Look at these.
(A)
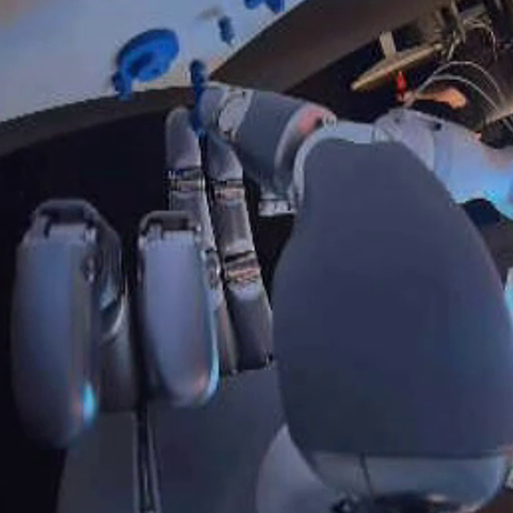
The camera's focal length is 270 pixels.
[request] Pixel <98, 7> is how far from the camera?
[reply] 12.9 cm.
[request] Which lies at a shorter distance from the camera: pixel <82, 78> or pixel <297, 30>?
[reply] Pixel <82, 78>.
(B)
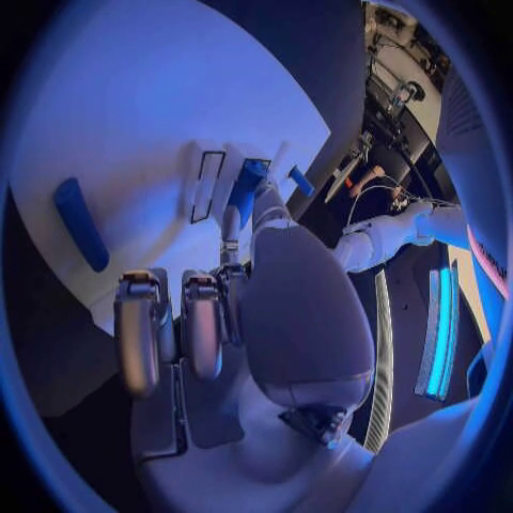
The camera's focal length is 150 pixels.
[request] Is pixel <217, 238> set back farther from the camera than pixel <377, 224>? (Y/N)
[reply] N.
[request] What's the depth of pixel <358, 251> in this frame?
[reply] 30.5 cm.
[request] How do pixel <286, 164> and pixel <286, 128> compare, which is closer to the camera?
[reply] Pixel <286, 128>.
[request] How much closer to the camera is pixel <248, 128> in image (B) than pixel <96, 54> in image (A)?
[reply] 7.2 cm.
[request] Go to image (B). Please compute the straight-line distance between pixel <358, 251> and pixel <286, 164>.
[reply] 26.3 cm.
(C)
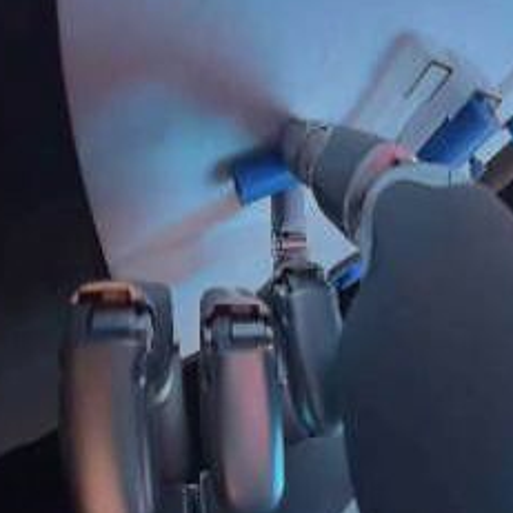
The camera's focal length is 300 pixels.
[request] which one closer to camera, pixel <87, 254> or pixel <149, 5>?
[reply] Pixel <149, 5>.
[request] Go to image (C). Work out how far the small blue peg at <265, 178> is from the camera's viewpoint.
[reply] 12.1 cm.
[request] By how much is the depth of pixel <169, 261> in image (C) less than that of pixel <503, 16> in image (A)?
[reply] 17.2 cm.
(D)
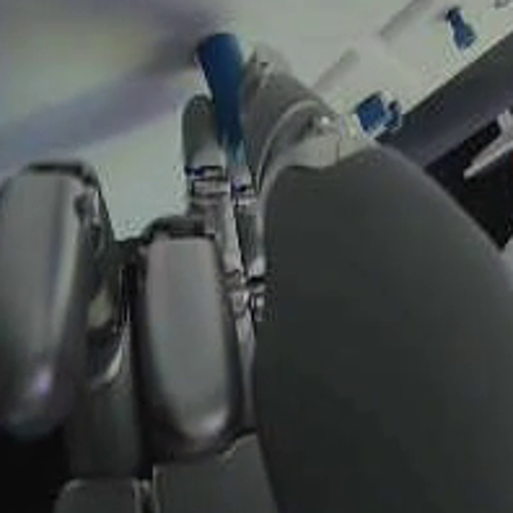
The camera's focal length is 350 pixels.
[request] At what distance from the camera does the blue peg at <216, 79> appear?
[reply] 12.1 cm.
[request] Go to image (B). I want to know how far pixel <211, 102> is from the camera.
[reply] 6.9 cm.
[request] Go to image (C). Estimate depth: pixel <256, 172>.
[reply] 12.0 cm.
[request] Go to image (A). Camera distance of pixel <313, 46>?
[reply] 43.7 cm.
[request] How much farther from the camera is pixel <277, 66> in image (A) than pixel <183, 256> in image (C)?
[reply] 30.6 cm.
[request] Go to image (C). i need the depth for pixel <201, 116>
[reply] 9.5 cm.
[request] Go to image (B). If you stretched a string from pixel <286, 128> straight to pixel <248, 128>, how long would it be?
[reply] 6.0 cm.
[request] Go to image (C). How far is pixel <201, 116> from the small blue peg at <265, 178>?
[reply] 3.6 cm.
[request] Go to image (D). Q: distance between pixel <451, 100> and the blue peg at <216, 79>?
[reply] 34.2 cm.
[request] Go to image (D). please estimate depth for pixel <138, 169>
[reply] 20.1 cm.
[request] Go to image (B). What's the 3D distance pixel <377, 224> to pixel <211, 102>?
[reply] 45.0 cm.
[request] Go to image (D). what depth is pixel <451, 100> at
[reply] 34.4 cm.
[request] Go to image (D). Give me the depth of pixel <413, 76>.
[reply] 23.0 cm.
